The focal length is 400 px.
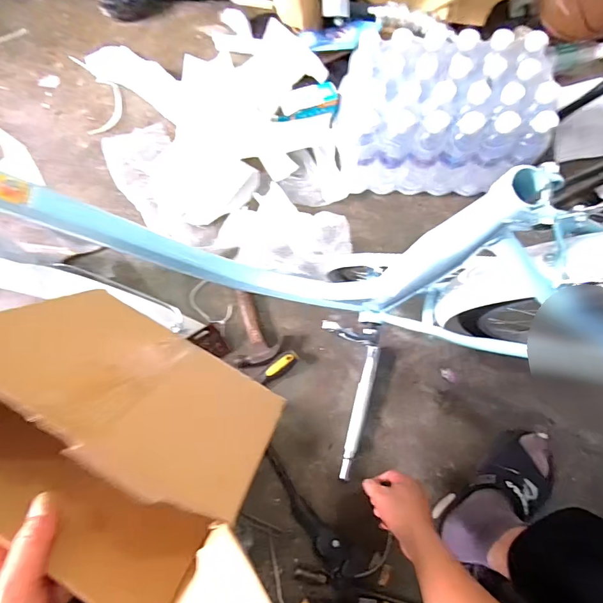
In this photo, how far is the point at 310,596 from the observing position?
67.3 cm

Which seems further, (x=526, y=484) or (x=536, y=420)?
(x=536, y=420)

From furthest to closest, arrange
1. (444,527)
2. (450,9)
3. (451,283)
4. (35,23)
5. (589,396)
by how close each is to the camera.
(35,23), (450,9), (589,396), (444,527), (451,283)

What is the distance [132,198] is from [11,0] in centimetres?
70.3

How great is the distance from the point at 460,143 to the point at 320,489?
67.7 centimetres

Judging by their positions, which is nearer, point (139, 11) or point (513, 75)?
point (513, 75)

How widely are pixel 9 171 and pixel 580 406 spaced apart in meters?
0.979

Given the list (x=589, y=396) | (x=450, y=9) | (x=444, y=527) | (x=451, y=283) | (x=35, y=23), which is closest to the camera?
(x=451, y=283)

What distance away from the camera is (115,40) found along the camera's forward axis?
1.035 m

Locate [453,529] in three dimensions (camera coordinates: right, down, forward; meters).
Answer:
(0.246, 0.367, 0.651)

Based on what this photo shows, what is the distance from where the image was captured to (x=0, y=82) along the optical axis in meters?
0.991

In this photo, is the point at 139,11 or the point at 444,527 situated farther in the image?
the point at 139,11

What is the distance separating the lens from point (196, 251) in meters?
0.562

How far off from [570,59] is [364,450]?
3.246 feet

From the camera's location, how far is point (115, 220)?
0.496 m

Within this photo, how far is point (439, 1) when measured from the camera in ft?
3.050

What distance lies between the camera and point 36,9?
3.446 feet

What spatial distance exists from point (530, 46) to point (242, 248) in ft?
2.121

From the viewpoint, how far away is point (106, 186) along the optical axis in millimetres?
887

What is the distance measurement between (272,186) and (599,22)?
2.663 ft

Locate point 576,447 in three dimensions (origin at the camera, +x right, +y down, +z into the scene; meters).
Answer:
(0.520, 0.276, 0.764)

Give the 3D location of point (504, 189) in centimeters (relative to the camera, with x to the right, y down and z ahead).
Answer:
(13.8, -7.6, 27.5)

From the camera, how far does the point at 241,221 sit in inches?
31.10
